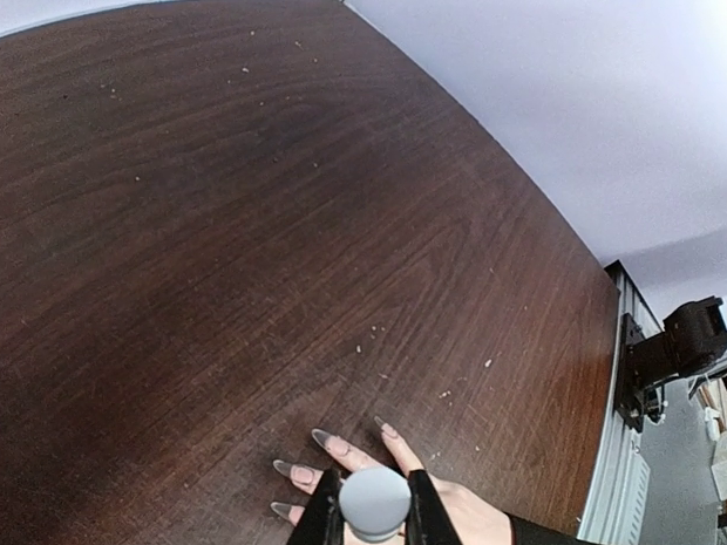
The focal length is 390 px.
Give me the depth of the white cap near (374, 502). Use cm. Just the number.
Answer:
7.4
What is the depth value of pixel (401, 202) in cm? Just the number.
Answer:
36.2
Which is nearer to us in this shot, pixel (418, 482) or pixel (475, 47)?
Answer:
pixel (418, 482)
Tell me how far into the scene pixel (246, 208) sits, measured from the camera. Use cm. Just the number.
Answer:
26.9
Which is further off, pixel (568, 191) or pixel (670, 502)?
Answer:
pixel (568, 191)
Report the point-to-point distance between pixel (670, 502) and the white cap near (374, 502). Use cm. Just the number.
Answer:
58.8
